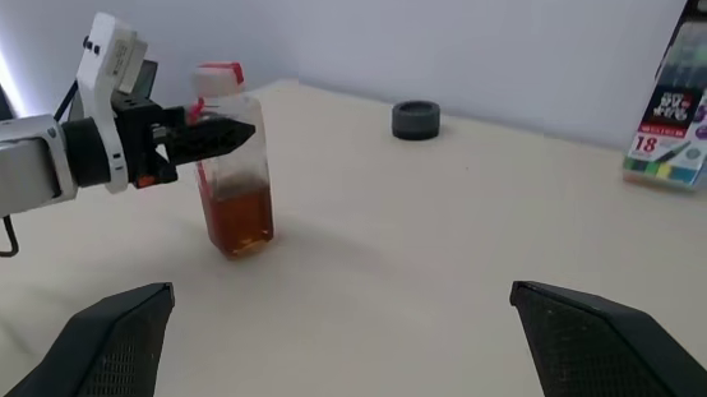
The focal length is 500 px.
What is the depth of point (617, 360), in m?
0.071
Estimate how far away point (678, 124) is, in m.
0.474
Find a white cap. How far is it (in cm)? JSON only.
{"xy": [215, 79], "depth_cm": 36.9}
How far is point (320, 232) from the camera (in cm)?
48.0
